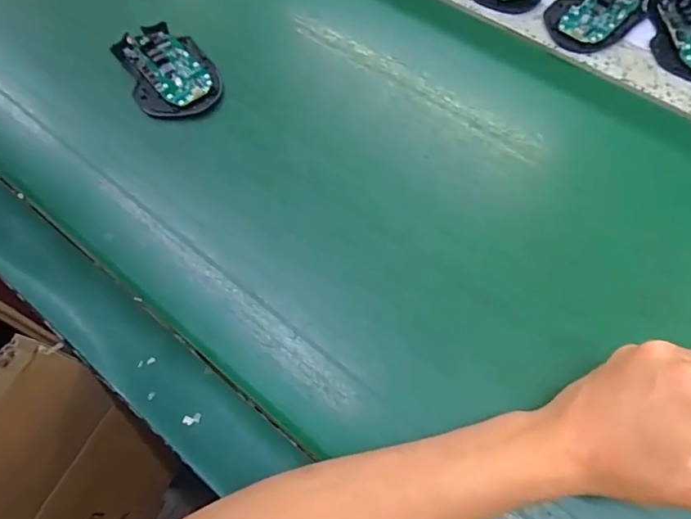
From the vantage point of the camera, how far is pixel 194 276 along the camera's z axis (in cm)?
37.5

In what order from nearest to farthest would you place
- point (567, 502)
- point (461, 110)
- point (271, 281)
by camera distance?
point (567, 502), point (271, 281), point (461, 110)

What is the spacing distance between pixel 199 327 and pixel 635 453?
0.279 meters

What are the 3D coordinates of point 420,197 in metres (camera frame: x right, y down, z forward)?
(0.060, -0.049, 0.397)

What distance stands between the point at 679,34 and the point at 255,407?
484 mm

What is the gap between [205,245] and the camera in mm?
387

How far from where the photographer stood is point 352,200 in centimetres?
40.1

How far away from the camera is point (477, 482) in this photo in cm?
24.8

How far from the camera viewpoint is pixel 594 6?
1.546ft

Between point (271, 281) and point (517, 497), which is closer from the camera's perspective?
point (517, 497)

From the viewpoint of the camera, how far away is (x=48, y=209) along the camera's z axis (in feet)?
1.342

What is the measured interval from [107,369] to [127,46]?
298 mm

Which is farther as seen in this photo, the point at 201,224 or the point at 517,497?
the point at 201,224

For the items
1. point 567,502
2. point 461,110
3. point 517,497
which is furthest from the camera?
point 461,110

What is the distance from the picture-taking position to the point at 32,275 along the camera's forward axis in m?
0.375

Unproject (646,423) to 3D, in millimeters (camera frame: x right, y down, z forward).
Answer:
(148, 81, 242)

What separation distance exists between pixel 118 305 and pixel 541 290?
30.6cm

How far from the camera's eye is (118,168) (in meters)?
0.433

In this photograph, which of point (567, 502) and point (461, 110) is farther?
point (461, 110)

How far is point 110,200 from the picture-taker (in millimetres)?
411

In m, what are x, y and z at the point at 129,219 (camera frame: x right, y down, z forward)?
(-0.169, -0.031, 0.405)

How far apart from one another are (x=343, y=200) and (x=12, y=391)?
0.246m

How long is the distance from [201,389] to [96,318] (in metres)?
0.095
